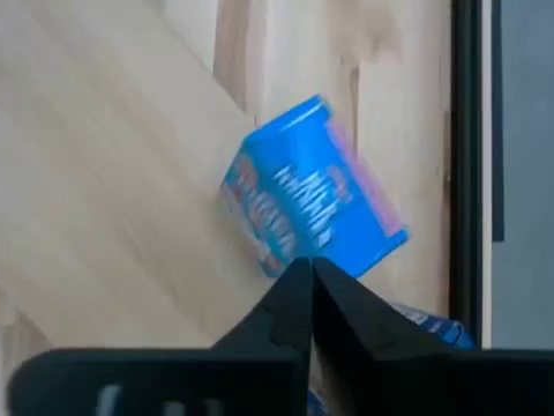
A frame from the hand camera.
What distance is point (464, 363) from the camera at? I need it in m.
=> 0.035 m
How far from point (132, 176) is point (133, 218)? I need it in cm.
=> 2.8 cm
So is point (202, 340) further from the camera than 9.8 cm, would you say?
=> yes
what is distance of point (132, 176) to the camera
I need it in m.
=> 0.243 m
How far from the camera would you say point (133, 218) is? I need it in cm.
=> 24.1 cm
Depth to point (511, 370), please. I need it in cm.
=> 3.4 cm
